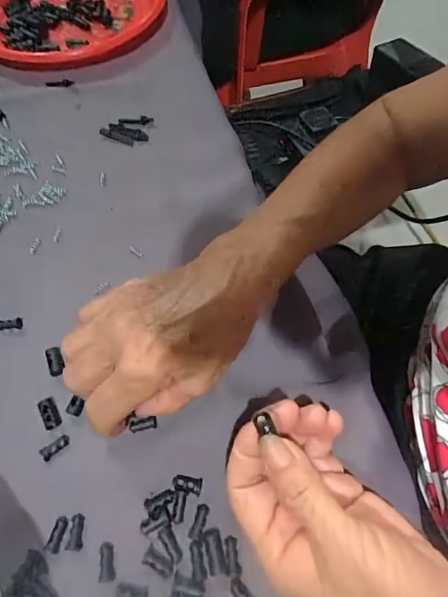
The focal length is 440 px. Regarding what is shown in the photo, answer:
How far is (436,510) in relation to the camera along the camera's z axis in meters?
0.31

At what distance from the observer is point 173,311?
230 millimetres

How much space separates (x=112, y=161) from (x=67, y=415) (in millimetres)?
227

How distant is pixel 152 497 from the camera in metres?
0.26

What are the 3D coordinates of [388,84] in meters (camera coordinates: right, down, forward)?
(0.248, -0.322, 0.660)

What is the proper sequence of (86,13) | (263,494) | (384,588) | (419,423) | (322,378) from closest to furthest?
(384,588) → (263,494) → (322,378) → (419,423) → (86,13)

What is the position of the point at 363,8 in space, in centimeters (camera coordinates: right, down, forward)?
(24.0, -49.7, 74.0)

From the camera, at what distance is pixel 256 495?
22.5cm

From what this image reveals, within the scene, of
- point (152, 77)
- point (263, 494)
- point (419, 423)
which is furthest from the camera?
point (152, 77)

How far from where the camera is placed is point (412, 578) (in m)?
0.19

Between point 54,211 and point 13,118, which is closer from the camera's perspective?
point 54,211

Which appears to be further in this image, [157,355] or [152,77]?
[152,77]

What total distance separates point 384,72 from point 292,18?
171 millimetres

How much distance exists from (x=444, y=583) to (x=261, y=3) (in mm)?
679

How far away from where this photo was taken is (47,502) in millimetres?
259

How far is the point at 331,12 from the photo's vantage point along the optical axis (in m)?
0.71

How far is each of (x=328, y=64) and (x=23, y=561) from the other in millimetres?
817

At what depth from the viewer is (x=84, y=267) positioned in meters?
0.33

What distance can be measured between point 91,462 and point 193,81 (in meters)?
0.35

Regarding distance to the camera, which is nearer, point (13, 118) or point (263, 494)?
point (263, 494)

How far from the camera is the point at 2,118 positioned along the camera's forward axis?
1.354 ft

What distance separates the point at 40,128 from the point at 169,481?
1.100ft

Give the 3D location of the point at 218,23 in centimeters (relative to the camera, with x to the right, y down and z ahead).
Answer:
(-0.9, -44.5, 69.2)
